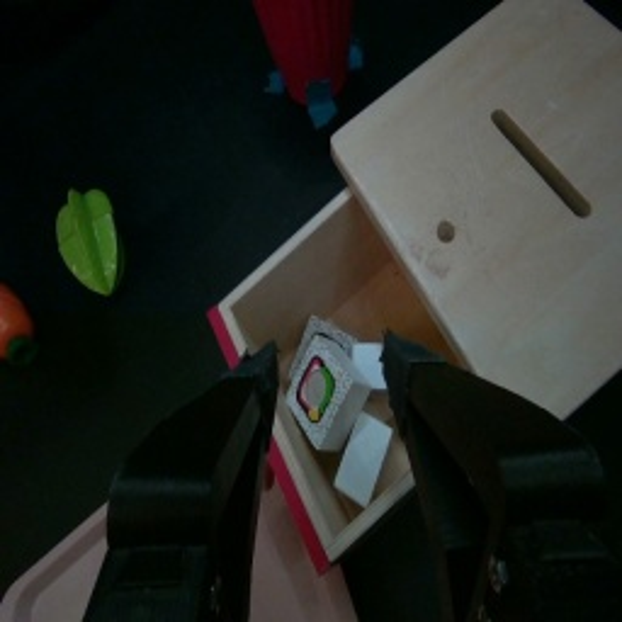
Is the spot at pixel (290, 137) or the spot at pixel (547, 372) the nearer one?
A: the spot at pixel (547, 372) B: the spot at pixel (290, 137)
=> A
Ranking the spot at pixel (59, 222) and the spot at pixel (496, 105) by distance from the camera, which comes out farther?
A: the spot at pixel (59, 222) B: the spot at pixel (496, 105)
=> A
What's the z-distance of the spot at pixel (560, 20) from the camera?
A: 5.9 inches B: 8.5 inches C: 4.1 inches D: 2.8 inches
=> B
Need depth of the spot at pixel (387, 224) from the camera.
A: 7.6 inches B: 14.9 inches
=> A
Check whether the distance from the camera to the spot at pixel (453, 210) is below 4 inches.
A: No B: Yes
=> A
